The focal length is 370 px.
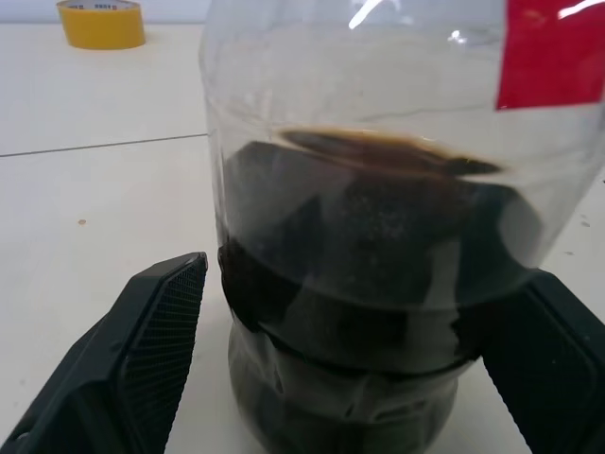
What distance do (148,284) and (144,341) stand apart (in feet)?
0.043

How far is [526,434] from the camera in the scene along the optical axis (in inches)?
2.76

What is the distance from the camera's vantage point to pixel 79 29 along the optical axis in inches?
16.06

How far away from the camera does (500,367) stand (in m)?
0.078

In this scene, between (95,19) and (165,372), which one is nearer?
(165,372)

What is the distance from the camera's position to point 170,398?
0.073m

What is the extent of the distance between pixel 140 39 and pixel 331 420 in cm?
48.7

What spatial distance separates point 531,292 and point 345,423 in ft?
0.150

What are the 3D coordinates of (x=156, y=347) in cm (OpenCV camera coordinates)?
(-2.7, 2.2, 6.8)

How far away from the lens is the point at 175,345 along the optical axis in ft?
0.252

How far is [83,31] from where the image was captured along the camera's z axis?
0.409m

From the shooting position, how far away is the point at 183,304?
3.27 inches

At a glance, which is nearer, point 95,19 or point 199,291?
point 199,291

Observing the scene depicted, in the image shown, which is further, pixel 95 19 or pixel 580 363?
pixel 95 19

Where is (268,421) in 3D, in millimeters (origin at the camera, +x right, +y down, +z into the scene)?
(-7, 43, 82)

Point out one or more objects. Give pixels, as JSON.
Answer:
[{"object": "dark drink", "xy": [378, 246]}]

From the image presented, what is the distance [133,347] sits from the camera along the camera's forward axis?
0.062m
